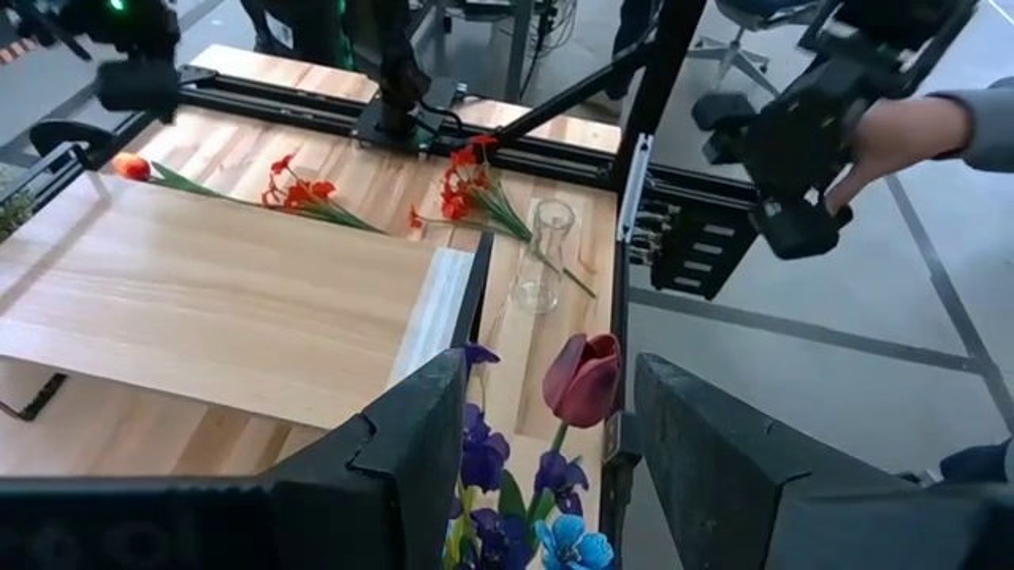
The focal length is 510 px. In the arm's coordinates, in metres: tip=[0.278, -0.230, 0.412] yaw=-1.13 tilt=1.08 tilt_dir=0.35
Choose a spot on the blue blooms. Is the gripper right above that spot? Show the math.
Blue blooms: at (564, 537)
Spot straight below the gripper: below the picture
Error right in the picture ≈ 0.035 m
Error up in the picture ≈ 0.006 m
Picture right, in the arm's axes = (cos(yaw), sin(yaw)) = (cos(-1.13), sin(-1.13)) = (0.427, -0.904)
Picture up, in the arm's axes = (-sin(yaw), cos(yaw)) = (0.904, 0.427)
Move = error right × picture right + error up × picture up = 0.035 × (0.427, -0.904) + 0.006 × (0.904, 0.427) = (0.020, -0.029) m
Target = tip + move = (0.278, -0.230) + (0.020, -0.029) = (0.298, -0.259) m
Distance to move = √(0.020² + (-0.029)²) = 0.035 m
Lined up (within 0.02 m)? 0.035 ≥ 0.02, so no
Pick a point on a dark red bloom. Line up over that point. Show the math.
Dark red bloom: at (585, 377)
Spot straight below the gripper: below the picture
Error right in the picture ≈ 0.042 m
Error up in the picture ≈ 0.069 m
Picture right, in the arm's axes = (cos(yaw), sin(yaw)) = (cos(-1.13), sin(-1.13)) = (0.427, -0.904)
Picture up, in the arm's axes = (-sin(yaw), cos(yaw)) = (0.904, 0.427)
Move = error right × picture right + error up × picture up = 0.042 × (0.427, -0.904) + 0.069 × (0.904, 0.427) = (0.080, -0.009) m
Target = tip + move = (0.278, -0.230) + (0.080, -0.009) = (0.358, -0.239) m
Distance to move = √(0.080² + (-0.009)²) = 0.081 m
Lined up before the move (within 0.02 m)? 0.081 ≥ 0.02, so no
